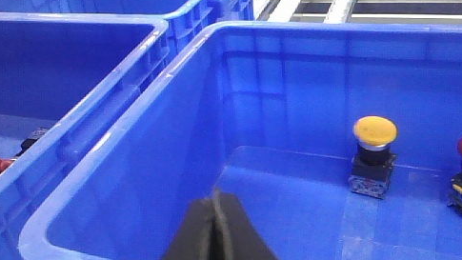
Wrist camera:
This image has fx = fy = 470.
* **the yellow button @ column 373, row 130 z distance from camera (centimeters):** 41.7
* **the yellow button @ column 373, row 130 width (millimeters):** 36
